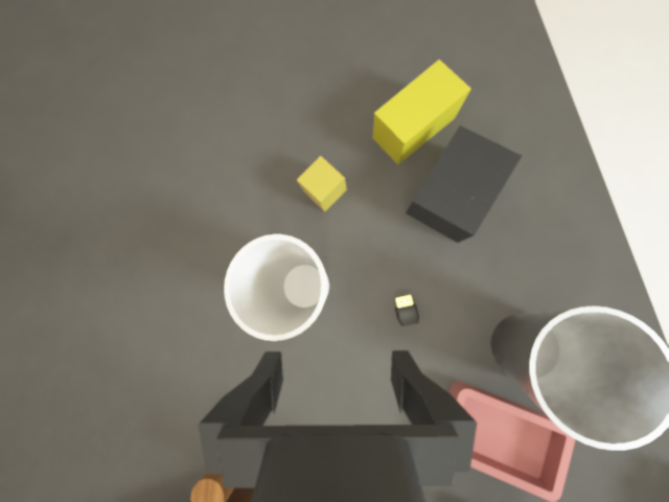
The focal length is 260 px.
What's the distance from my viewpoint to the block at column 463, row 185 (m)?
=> That's 0.225 m.
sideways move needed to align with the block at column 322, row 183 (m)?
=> I'd say 0.013 m to the left.
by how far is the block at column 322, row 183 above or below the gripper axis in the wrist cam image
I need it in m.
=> Jog 0.101 m up.
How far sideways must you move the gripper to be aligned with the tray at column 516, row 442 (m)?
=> I'd say 0.158 m to the right.
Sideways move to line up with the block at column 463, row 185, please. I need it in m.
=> Around 0.111 m to the right.
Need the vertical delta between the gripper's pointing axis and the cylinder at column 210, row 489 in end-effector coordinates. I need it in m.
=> 0.137 m down.
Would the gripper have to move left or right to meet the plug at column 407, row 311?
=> I'd say right.
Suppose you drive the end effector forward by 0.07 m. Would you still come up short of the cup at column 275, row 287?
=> yep
